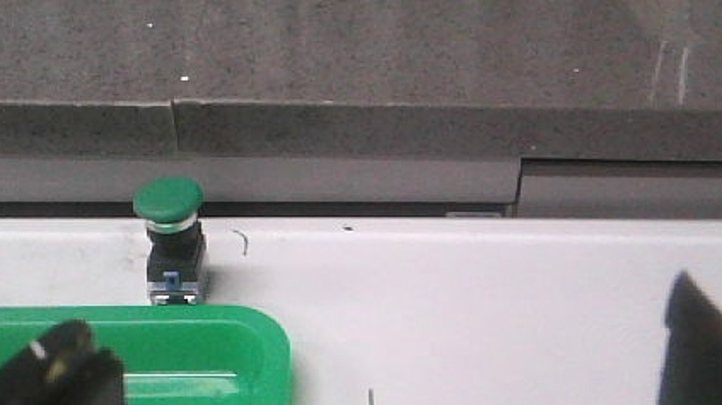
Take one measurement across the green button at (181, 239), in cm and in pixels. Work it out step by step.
Actual size ~ 3.2 cm
Opposite edges: (149, 242), (204, 238)
Size in the image = sqrt((204 - 149)**2 + (242 - 238)**2) = 55 px
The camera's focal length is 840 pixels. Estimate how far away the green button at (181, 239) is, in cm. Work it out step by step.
Depth = focal length * actual size / size in the image = 840 * 3.2 / 55 = 48.9 cm
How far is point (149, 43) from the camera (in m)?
0.588
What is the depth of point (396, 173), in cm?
56.8
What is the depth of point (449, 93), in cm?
54.1
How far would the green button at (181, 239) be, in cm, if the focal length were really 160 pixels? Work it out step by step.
Depth = focal length * actual size / size in the image = 160 * 3.2 / 55 = 9.3 cm
